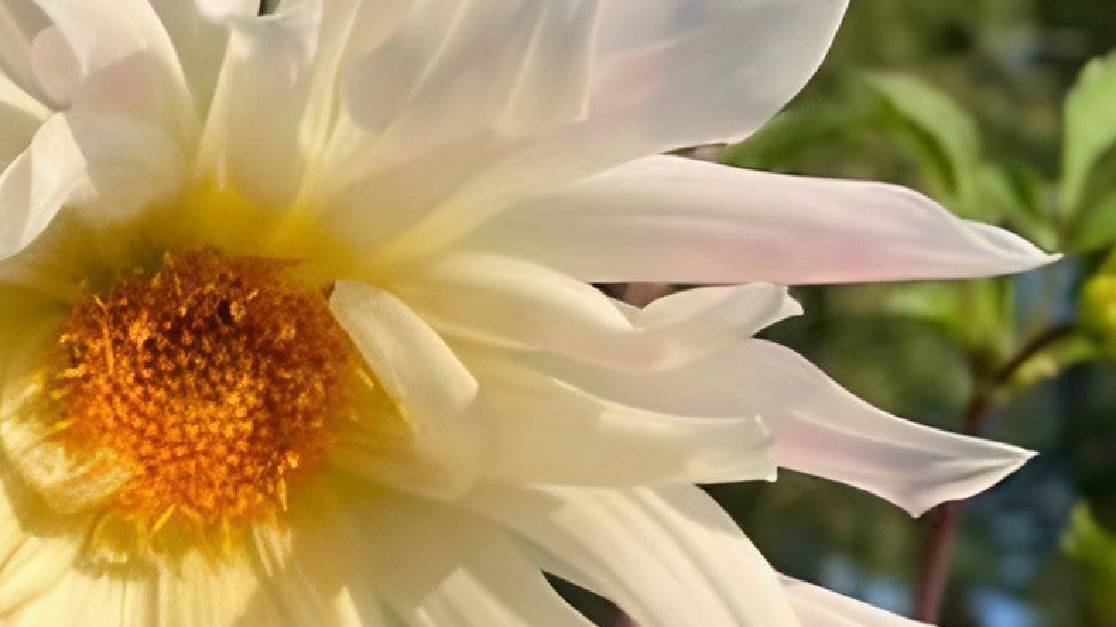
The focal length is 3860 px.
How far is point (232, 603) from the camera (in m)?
0.326
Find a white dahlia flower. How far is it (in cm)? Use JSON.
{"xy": [174, 393], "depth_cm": 31.8}
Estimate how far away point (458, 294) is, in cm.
30.0
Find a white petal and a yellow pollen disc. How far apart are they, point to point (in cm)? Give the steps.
White petal: pixel (752, 230), depth ≈ 28.6 cm
Yellow pollen disc: pixel (201, 389), depth ≈ 31.7 cm
Offset across the image ≈ 4.2 cm
Depth offset = 31.7 - 28.6 = 3.1 cm
Total distance = sqrt(offset across the image^2 + depth offset^2) = sqrt(4.2^2 + 3.1^2) = 5.2 cm
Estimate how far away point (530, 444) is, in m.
0.301
